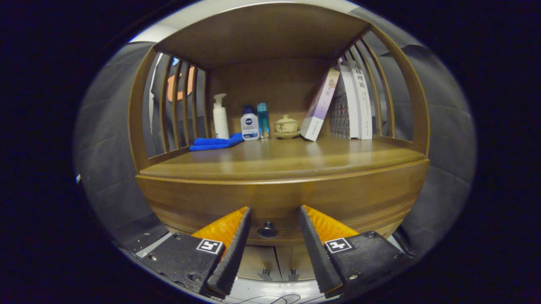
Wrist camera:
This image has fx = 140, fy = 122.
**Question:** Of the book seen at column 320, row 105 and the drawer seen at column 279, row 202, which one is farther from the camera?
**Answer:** It's the book.

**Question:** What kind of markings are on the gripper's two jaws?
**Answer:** Black and white square markers

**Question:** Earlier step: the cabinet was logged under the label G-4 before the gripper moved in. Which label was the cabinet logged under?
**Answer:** The cabinet was logged under the label G-4.

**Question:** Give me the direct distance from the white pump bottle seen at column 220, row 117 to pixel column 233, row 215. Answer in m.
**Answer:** About 0.374 m apart.

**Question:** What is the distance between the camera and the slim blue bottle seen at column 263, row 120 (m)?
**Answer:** Around 0.441 m.

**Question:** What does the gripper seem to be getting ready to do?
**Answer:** Probably open the drawer

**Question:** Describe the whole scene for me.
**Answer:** A two-jawed gripper is in front of a wooden cabinet with an open shelf and slatted sides. Bottles, a blue cloth, a small lidded pot and some books or boxes sit on the shelf. Dark grey surfaces surround the cabinet.

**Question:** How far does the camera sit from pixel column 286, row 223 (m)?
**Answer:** About 0.146 m.

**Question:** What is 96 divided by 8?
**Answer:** 12

